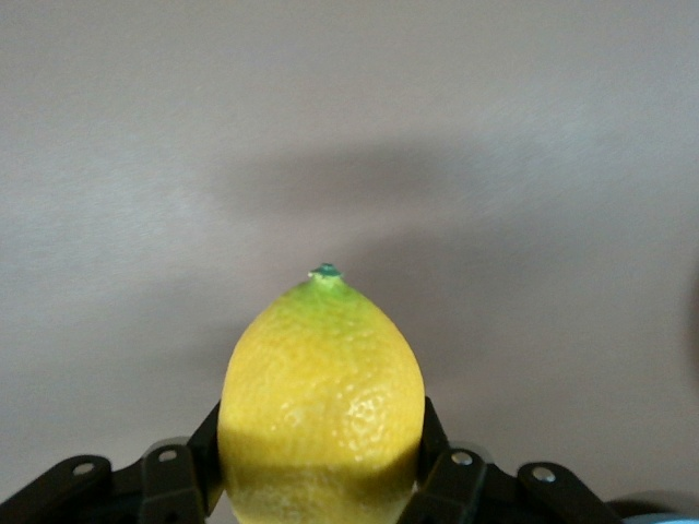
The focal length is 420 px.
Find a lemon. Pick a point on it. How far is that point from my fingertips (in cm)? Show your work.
Where the fingertips would meet: pixel (326, 426), depth ≈ 16.4 cm
Lemon: pixel (321, 414), depth ≈ 10.1 cm
Ahead = object depth - fingertip depth = 10.1 - 16.4 = -6.3 cm
Right of the fingertips ≈ 0.3 cm
Down from the fingertips ≈ -2.7 cm
Straight-line distance = √(ahead² + right² + down²) = √((-6.3)² + 0.3² + (-2.7)²) = 6.9 cm
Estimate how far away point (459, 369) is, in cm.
25.0
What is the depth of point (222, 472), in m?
0.123
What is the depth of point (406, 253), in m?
0.232
